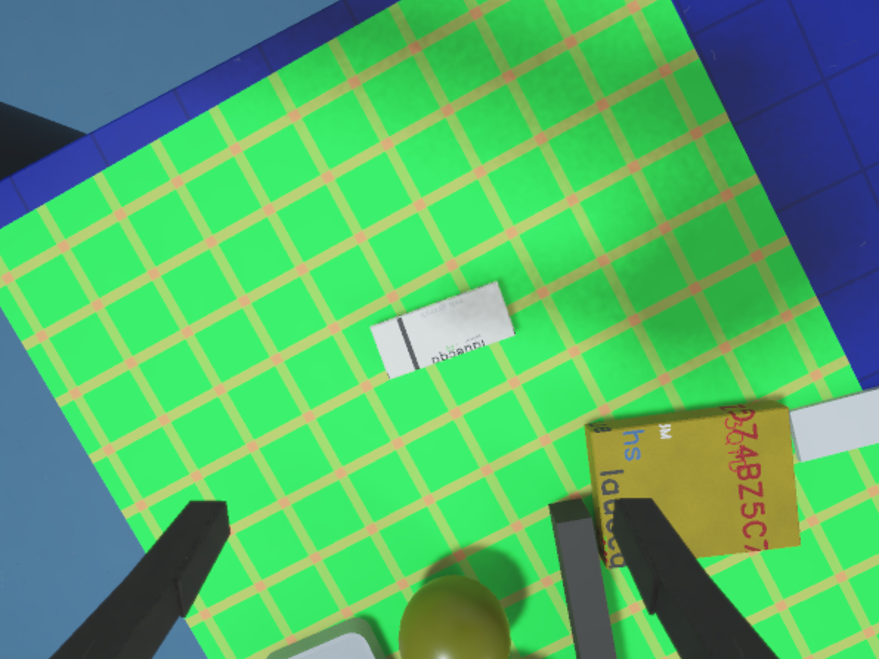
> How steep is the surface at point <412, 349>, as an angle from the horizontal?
0°
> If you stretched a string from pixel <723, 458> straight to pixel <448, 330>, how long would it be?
6.1 in
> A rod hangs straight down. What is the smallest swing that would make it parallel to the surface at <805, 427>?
90°
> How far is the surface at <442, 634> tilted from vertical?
53°
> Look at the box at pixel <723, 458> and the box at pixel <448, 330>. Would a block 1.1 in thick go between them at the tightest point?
yes
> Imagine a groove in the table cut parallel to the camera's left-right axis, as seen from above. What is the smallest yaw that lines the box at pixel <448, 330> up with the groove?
20°
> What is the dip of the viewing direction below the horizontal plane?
84°
